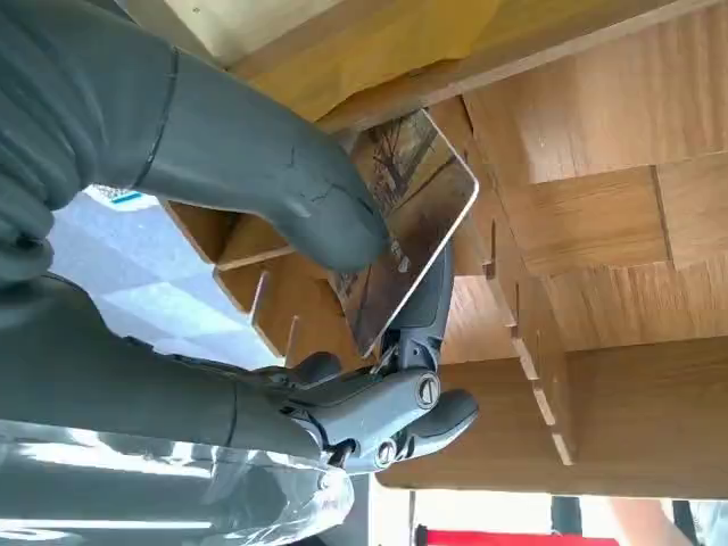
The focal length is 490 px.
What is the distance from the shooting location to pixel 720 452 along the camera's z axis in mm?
175

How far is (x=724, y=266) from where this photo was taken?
7.07 inches

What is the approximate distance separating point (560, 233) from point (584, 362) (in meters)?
0.078

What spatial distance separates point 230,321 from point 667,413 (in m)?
2.298

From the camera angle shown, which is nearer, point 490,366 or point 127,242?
point 490,366

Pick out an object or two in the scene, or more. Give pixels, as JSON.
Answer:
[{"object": "card", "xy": [411, 216]}]

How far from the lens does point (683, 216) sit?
16.3 centimetres

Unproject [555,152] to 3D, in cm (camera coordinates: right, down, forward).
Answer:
(5.9, -3.7, 14.8)

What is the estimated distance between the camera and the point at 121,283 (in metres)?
2.169

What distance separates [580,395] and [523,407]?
0.086ft

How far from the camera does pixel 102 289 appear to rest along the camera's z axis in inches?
88.10

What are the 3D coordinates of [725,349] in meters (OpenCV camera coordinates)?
(0.151, 0.032, 0.196)

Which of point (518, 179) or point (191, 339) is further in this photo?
point (191, 339)

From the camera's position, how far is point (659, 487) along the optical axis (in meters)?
0.178

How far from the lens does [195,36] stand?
0.643 feet

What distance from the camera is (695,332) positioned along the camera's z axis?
0.662ft

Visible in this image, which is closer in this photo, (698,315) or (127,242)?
(698,315)

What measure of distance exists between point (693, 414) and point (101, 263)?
7.189 feet
